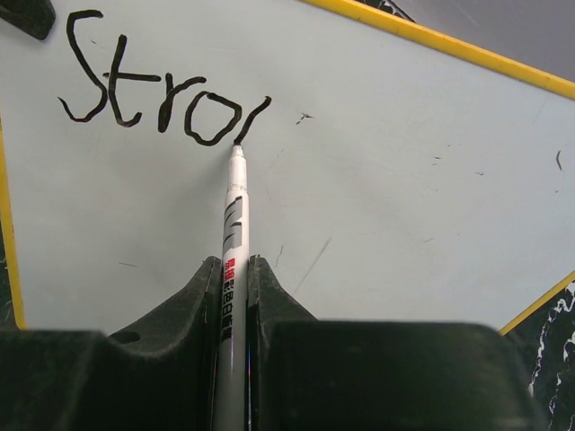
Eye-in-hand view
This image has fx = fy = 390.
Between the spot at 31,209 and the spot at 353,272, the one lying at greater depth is the spot at 353,272.
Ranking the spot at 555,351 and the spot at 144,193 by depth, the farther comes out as the spot at 555,351.
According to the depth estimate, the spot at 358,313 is 281 mm from the camera.
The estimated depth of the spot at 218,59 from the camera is 159 mm.
